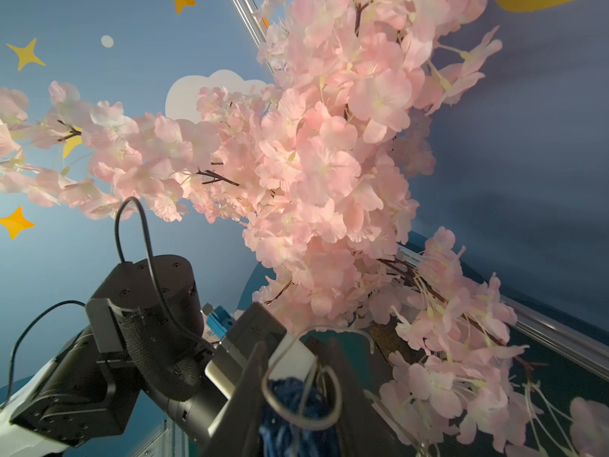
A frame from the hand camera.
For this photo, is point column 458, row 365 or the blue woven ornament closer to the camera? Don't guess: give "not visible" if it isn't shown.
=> Closer: the blue woven ornament
